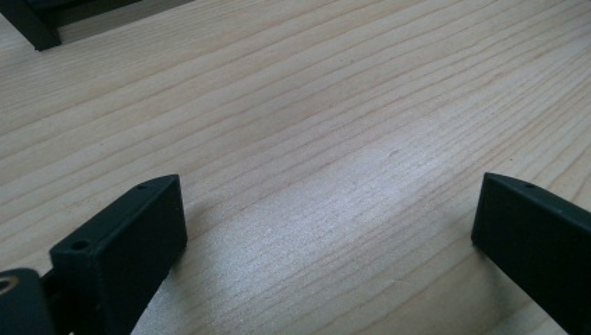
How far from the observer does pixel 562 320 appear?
0.06 metres

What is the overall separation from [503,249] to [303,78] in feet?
0.27

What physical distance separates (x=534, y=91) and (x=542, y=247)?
0.08m

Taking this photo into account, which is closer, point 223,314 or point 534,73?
point 223,314

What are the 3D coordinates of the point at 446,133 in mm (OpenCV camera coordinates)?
(52, -12, 104)

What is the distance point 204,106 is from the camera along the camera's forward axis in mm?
109

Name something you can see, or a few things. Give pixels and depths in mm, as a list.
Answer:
- rack (32, 24): 113 mm

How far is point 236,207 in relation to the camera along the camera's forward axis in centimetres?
9.1

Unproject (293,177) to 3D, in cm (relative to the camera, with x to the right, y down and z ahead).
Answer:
(-0.1, 0.3, 9.6)

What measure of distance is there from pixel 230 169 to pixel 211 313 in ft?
0.14

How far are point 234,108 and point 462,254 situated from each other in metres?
0.09

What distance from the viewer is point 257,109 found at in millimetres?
109

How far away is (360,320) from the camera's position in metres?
0.08

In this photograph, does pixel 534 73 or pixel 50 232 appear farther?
pixel 534 73

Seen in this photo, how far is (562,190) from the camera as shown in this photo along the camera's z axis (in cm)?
9.4

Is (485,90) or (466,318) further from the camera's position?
(485,90)

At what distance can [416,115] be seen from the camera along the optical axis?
0.11 m

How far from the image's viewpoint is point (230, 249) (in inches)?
3.36
